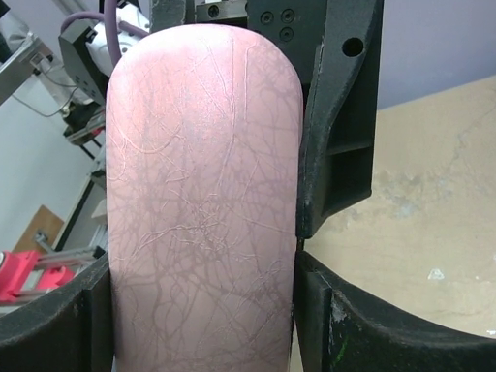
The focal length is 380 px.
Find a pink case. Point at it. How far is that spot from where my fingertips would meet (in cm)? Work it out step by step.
Where the fingertips would meet: pixel (207, 256), depth: about 15.0 cm
Pink case: pixel (205, 105), depth: about 9.7 cm
Ahead = object depth - fingertip depth = 9.7 - 15.0 = -5.3 cm
Right of the fingertips: about 0.0 cm
Down from the fingertips: about -4.4 cm
Distance = sqrt(ahead^2 + right^2 + down^2) = sqrt((-5.3)^2 + 0.0^2 + (-4.4)^2) = 6.9 cm
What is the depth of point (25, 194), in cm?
302.9
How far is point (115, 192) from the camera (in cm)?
10.7
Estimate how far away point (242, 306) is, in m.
0.105
